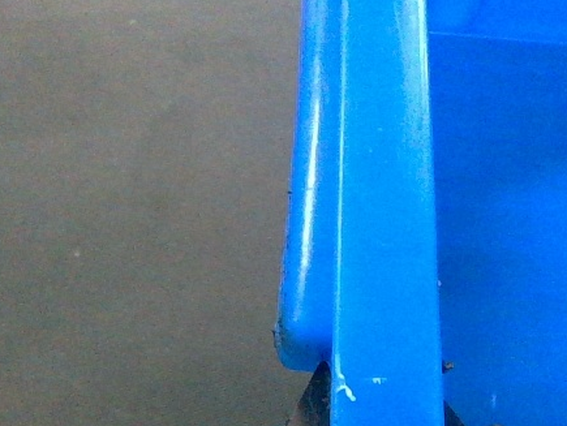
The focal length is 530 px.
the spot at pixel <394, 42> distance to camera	88 mm
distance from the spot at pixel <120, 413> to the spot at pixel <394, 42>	334 mm
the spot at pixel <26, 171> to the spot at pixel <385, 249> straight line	521 mm
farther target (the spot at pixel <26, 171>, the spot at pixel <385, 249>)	The spot at pixel <26, 171>
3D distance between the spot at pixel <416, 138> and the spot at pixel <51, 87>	613 mm
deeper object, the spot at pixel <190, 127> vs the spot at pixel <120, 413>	The spot at pixel <190, 127>
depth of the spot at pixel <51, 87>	614 mm
